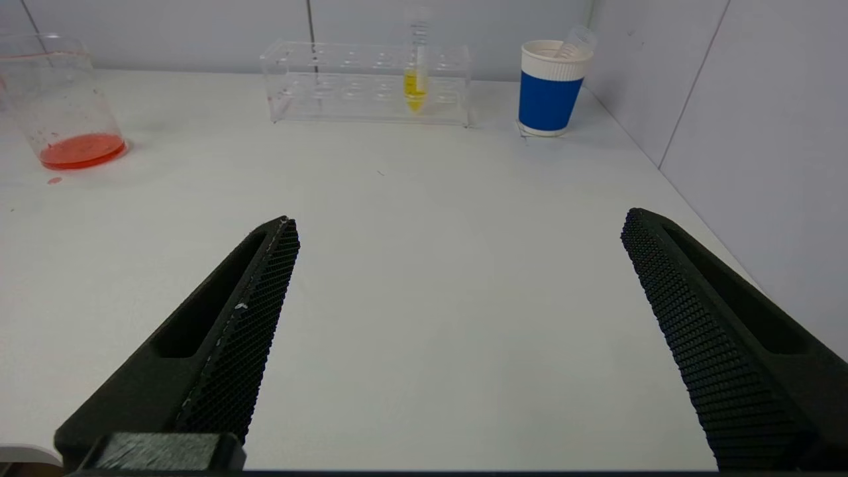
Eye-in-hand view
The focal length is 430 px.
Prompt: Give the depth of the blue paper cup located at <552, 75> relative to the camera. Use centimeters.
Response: 45.4 centimeters

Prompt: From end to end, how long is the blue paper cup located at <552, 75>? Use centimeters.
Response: 11.2 centimeters

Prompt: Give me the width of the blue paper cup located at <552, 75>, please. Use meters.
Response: 0.065 meters

